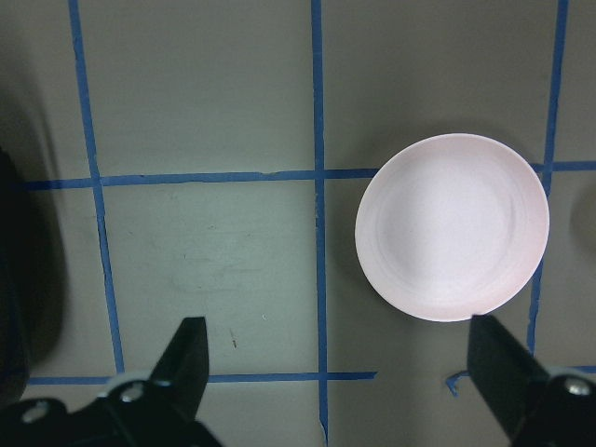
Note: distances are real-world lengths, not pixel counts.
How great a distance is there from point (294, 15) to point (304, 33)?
0.062 ft

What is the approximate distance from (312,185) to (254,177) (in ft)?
0.20

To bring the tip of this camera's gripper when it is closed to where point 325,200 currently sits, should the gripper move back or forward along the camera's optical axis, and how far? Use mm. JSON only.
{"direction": "forward", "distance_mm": 310}

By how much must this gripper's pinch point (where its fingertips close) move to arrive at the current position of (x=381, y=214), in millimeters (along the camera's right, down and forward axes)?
(69, -46, 304)

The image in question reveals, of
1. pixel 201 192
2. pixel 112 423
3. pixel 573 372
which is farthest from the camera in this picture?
pixel 573 372

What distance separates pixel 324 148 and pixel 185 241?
0.18 metres

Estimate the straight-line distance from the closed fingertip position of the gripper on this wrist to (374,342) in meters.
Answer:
0.37

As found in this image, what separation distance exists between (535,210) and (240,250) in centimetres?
31.3

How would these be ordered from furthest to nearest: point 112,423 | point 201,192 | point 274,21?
point 201,192
point 274,21
point 112,423

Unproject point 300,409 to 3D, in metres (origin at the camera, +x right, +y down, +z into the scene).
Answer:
(-0.006, 0.225, 0.524)

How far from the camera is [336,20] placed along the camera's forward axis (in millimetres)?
431

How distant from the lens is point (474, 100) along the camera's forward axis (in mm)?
445

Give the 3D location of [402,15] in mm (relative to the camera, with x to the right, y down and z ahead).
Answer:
(96, -204, 429)

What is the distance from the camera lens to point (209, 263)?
1.594ft

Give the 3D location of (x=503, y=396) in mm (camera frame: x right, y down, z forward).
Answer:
(54, 48, 120)

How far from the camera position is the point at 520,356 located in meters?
0.12

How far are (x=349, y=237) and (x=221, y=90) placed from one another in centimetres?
20.5

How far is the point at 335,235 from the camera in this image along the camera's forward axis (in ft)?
1.57

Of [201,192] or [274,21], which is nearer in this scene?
[274,21]

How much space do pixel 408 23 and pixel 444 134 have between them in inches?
4.58

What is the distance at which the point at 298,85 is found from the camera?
44.5cm

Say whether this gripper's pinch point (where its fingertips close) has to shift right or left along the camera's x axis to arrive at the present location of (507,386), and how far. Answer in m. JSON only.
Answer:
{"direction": "right", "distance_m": 0.043}

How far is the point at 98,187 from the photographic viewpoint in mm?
468

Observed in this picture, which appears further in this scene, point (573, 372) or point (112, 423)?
point (573, 372)

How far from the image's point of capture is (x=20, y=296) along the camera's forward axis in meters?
0.49

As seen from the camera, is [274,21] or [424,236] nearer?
[274,21]

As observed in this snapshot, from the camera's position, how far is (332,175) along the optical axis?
1.521 feet
